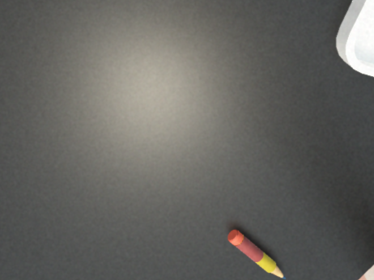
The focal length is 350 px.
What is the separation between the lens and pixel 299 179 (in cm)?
34.3

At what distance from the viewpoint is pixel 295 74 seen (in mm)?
289

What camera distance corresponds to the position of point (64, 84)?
0.292 m

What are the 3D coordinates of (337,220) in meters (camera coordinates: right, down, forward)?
(0.163, 0.088, 0.371)

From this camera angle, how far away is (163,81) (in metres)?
0.292

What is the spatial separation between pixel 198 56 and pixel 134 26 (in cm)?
5.3

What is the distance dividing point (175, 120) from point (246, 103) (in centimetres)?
6.3

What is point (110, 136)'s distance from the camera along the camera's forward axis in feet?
1.040

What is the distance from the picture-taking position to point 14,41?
27.5cm

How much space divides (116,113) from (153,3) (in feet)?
0.312

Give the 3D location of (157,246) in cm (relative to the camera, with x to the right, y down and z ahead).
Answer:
(-3.3, 11.9, 38.7)

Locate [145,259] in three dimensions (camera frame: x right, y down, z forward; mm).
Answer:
(-47, 137, 398)

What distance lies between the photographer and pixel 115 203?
35.6 centimetres

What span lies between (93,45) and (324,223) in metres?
0.292

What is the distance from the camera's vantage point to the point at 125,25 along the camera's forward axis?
269 mm

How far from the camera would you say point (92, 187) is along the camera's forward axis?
0.345 m
